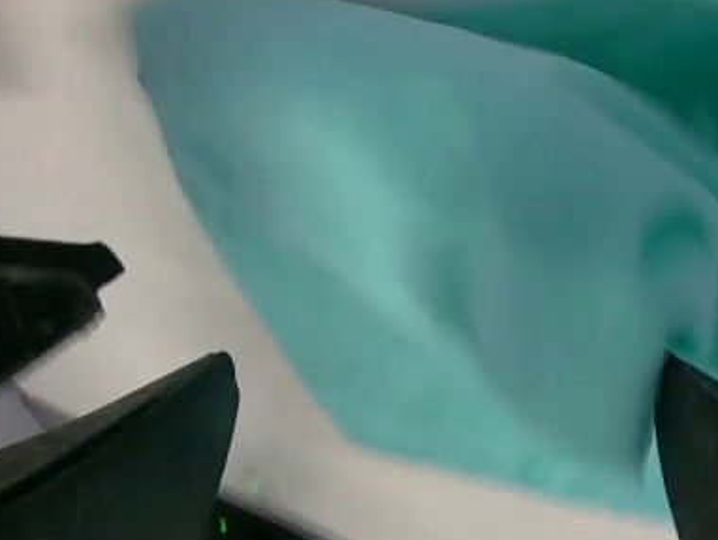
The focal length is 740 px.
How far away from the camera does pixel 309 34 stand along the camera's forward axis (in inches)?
7.63

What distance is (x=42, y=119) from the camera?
0.410m

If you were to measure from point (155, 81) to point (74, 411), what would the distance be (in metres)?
0.605

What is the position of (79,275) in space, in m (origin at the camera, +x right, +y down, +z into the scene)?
(-0.098, 0.002, 0.279)

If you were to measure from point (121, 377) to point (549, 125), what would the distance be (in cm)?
53.0

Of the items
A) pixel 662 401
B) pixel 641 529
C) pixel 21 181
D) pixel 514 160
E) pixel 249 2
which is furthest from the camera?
pixel 21 181

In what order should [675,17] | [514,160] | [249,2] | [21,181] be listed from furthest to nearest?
1. [21,181]
2. [249,2]
3. [675,17]
4. [514,160]

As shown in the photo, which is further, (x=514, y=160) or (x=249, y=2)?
(x=249, y=2)

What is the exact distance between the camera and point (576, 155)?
0.153 m

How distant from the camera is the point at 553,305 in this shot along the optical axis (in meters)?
0.150

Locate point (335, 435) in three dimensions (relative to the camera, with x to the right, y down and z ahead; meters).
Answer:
(-0.014, 0.104, 0.472)

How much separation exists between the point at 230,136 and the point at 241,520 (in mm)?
508

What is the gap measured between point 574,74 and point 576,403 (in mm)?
74

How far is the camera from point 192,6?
0.728ft

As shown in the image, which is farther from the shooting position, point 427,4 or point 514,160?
point 427,4

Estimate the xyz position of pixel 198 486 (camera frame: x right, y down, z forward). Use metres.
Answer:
(-0.028, 0.038, 0.135)

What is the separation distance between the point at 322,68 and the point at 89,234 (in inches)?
12.69

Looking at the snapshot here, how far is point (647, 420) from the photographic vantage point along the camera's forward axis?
0.470ft

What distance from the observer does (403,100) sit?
0.576 ft

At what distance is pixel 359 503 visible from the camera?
0.525 metres

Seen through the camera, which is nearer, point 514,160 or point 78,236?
point 514,160

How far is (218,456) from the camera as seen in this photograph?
0.146 m

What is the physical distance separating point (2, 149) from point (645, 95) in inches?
15.34
